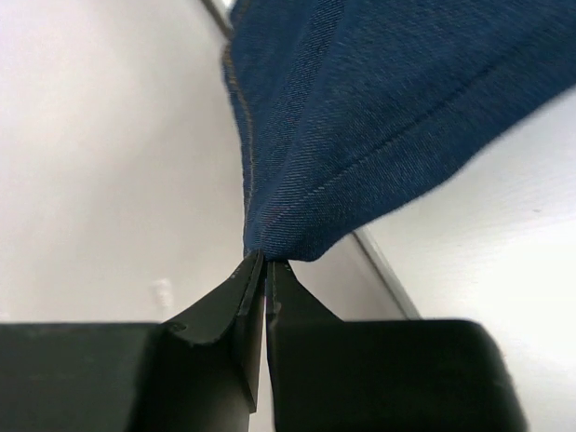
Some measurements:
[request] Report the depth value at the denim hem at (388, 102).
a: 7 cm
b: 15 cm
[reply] b
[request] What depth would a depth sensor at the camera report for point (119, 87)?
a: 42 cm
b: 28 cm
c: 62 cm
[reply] b
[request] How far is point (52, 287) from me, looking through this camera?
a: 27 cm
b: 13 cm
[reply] a
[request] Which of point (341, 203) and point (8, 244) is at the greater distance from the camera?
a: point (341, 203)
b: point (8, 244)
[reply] b
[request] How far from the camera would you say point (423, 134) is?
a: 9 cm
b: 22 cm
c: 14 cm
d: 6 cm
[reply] c
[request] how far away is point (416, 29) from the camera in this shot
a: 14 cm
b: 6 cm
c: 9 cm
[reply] a
